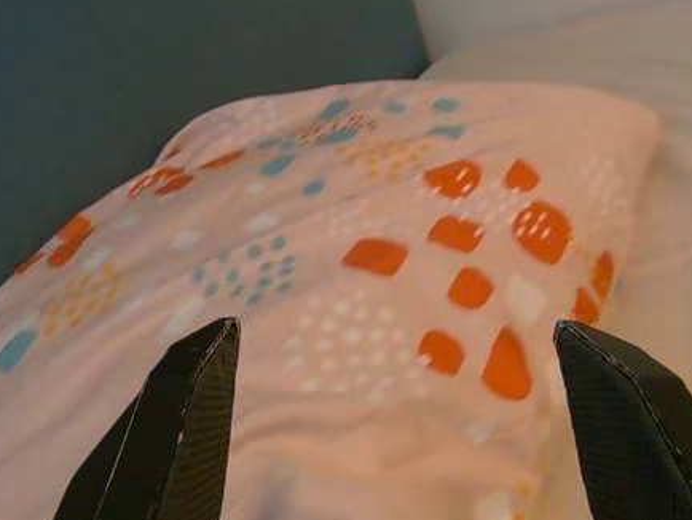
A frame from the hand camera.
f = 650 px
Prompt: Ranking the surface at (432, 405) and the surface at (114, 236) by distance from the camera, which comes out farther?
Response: the surface at (114, 236)

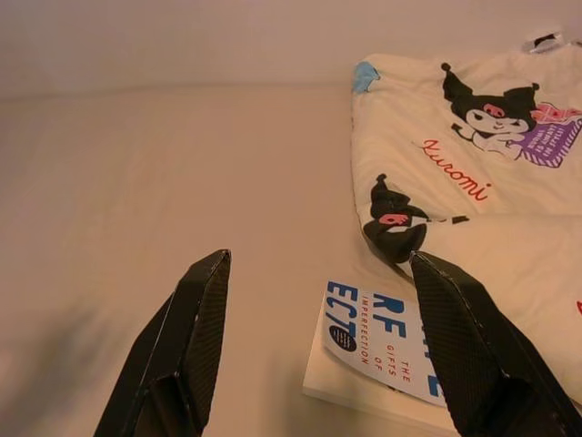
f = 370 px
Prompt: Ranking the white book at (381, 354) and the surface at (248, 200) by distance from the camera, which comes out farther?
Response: the surface at (248, 200)

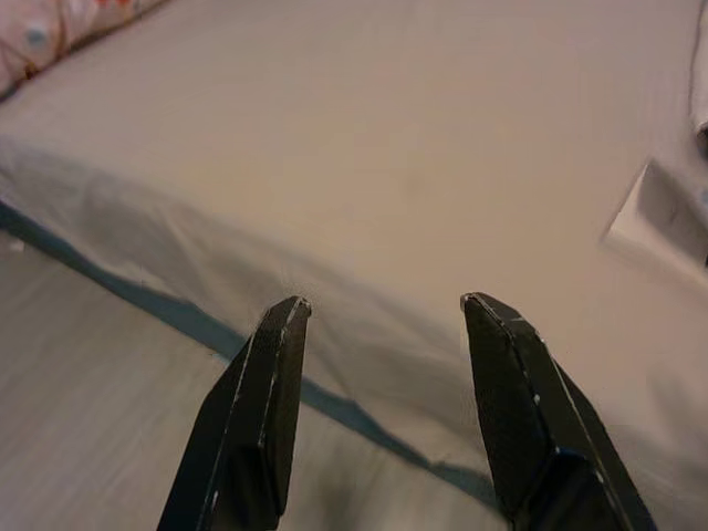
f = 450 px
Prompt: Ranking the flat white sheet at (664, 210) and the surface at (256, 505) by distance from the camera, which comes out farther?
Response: the flat white sheet at (664, 210)

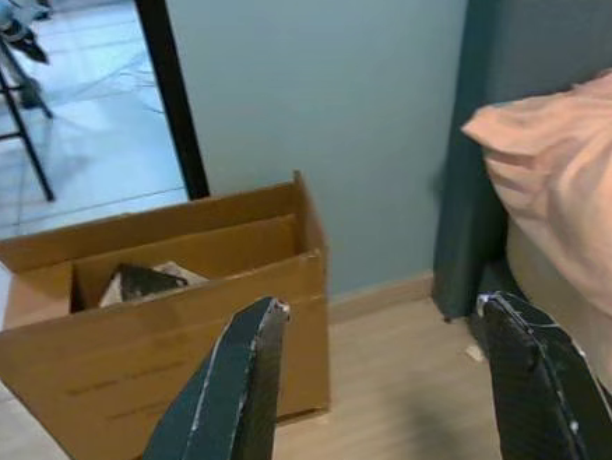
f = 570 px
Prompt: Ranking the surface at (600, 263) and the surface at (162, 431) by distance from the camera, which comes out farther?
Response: the surface at (600, 263)

